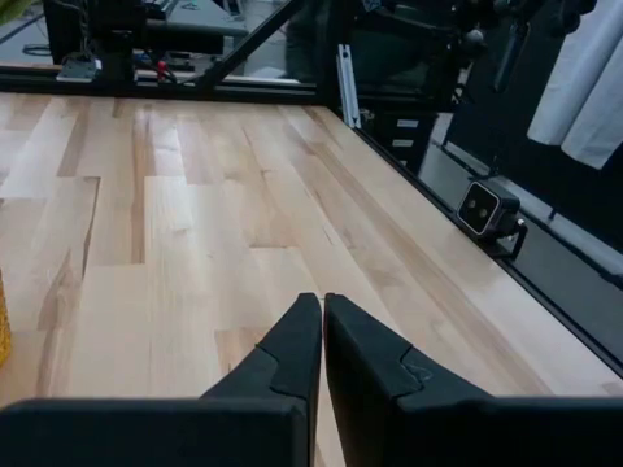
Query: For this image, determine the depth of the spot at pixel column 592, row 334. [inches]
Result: 13.7 inches.
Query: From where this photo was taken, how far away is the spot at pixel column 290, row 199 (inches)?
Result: 18.0 inches.
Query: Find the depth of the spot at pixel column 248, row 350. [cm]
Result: 27.4 centimeters.
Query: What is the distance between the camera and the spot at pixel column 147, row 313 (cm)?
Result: 28.5 centimeters.
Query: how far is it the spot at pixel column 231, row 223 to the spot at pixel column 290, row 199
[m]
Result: 0.085 meters.
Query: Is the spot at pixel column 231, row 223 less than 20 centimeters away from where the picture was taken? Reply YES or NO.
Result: NO.
